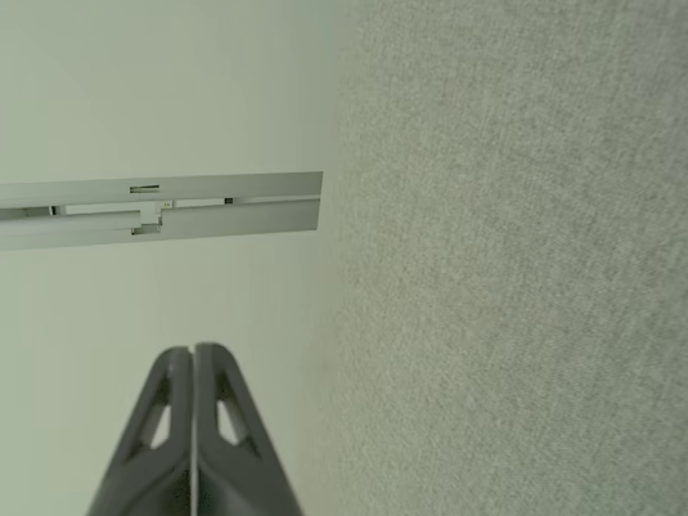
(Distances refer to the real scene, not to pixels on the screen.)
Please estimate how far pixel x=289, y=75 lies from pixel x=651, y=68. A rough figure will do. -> 58 cm
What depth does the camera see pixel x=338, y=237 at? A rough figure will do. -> 40 cm
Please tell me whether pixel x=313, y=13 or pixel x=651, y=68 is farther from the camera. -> pixel x=313, y=13
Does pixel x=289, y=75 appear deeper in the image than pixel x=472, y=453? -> yes
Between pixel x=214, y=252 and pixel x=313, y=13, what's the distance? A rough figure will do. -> 29 cm
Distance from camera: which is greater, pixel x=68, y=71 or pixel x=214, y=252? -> pixel x=214, y=252
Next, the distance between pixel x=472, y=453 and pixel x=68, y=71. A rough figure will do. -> 58 cm
